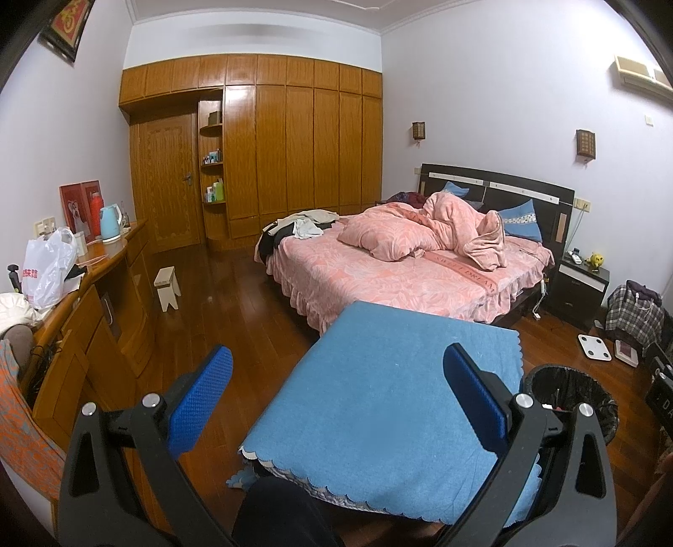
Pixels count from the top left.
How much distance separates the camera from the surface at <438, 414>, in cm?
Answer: Approximately 47 cm.
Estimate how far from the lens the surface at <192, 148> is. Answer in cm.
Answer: Close to 284 cm.
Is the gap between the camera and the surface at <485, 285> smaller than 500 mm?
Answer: nope
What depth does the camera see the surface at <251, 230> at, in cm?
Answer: I'd estimate 317 cm.
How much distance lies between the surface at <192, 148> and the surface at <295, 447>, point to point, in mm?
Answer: Looks like 3741 mm.
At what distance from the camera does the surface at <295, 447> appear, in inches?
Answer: Estimated at 16 in.
